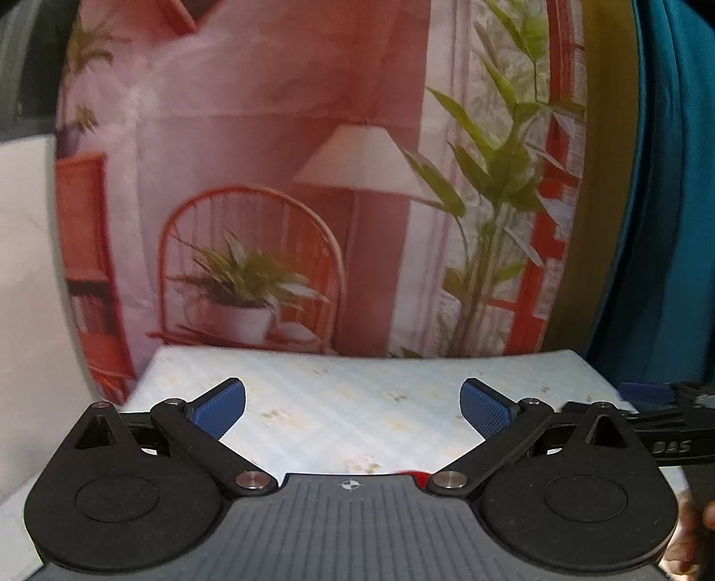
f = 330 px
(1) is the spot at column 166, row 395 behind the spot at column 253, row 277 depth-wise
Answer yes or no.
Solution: No.
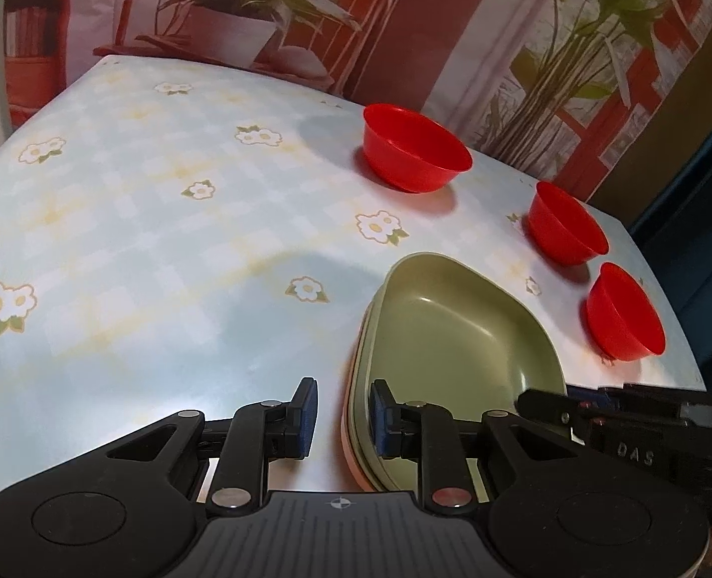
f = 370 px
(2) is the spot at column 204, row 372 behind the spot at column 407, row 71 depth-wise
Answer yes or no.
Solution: No.
